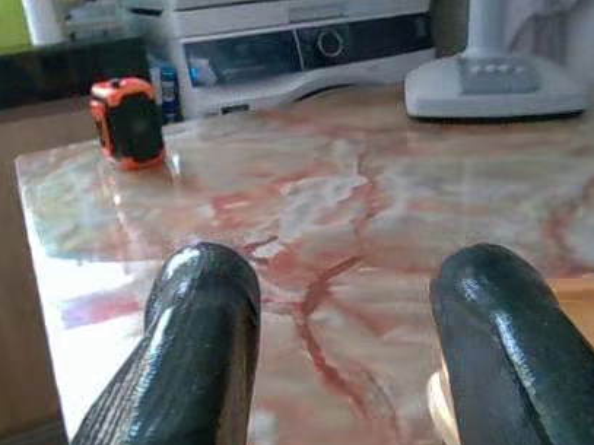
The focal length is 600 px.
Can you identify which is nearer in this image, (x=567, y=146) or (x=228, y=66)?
(x=567, y=146)

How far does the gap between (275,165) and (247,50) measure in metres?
0.49

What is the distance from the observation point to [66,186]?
2.079ft

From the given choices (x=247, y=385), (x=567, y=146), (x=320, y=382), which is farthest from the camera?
(x=567, y=146)

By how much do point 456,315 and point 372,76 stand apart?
1094 millimetres

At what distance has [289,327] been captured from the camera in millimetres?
347

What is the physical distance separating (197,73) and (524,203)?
69.7cm

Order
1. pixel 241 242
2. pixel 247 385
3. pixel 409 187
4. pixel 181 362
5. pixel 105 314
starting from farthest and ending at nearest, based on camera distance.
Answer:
pixel 409 187 > pixel 241 242 > pixel 105 314 > pixel 247 385 > pixel 181 362

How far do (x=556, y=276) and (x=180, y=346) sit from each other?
0.36 meters

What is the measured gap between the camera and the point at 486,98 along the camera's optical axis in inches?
28.36

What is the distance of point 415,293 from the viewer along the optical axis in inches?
14.58

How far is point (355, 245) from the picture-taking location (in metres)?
0.44

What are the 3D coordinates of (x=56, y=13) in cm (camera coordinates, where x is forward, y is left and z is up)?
(103.9, 41.3, 35.7)

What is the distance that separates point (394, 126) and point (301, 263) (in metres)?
0.39

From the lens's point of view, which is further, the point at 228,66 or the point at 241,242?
the point at 228,66

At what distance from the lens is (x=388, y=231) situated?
1.518ft

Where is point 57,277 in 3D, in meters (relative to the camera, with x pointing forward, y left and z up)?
(0.432, 0.174, -0.041)

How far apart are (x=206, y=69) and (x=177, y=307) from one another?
1011 mm

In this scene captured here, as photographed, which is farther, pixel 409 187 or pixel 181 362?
pixel 409 187

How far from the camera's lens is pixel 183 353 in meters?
0.07

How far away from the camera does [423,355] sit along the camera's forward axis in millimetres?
312

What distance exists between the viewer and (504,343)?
75 millimetres

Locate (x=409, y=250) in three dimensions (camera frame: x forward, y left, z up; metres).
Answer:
(0.428, -0.081, -0.020)
